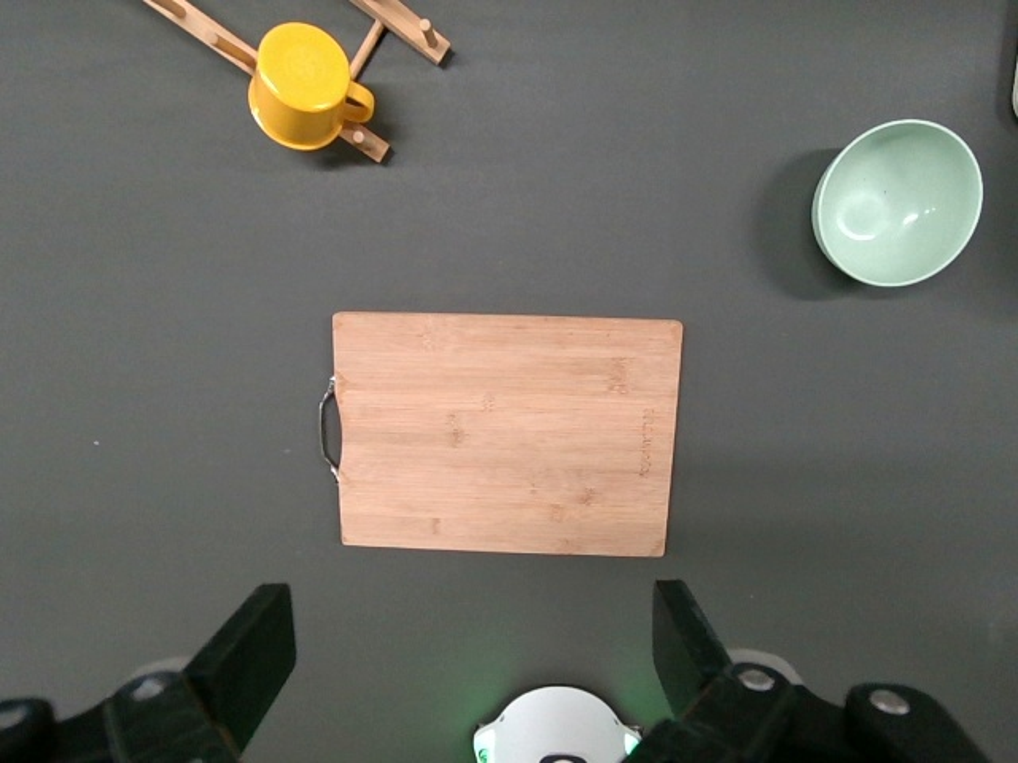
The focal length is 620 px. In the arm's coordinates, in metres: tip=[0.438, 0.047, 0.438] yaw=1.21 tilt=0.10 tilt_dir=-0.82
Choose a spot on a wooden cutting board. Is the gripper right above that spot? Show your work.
Wooden cutting board: pixel (508, 434)
Where the gripper would land: (523, 372)
Gap right in the image: about -0.016 m
Gap up in the image: about -0.062 m
Image right, in the arm's axes = (cos(yaw), sin(yaw)) = (cos(1.21), sin(1.21)) = (0.353, 0.936)
Image up, in the arm's axes = (-sin(yaw), cos(yaw)) = (-0.936, 0.353)
Move = gap right * image right + gap up * image up = -0.016 * (0.353, 0.936) + (-0.062) * (-0.936, 0.353) = (0.052, -0.037) m
New position = tip + move = (0.438, 0.047) + (0.052, -0.037) = (0.490, 0.010) m
Length of the move = sqrt(0.052^2 + (-0.037)^2) = 0.064 m
Lined up (within 0.02 m)? 0.064 >= 0.02, so no
